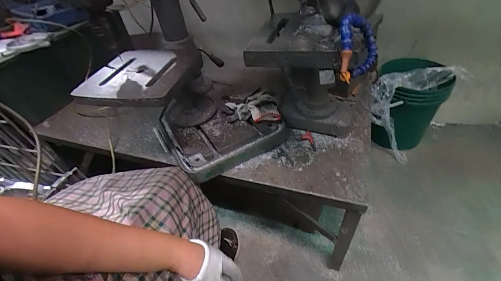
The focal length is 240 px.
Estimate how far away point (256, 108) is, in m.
0.745
